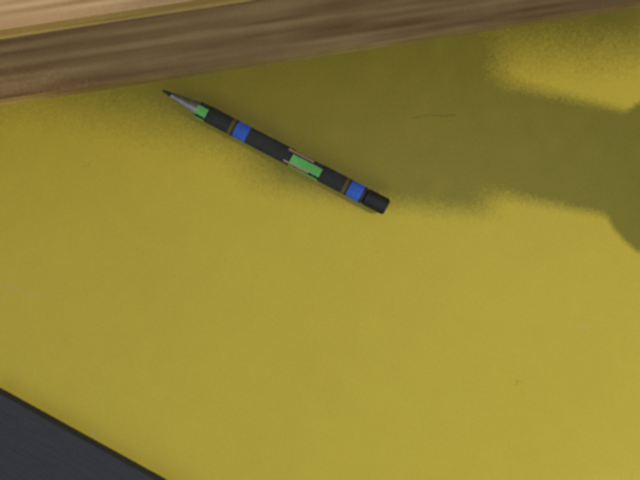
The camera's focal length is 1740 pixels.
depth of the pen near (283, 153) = 34.1 in.
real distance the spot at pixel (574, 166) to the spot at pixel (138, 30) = 9.0 in.
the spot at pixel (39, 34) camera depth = 33.8 in.
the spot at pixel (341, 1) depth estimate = 33.9 in.
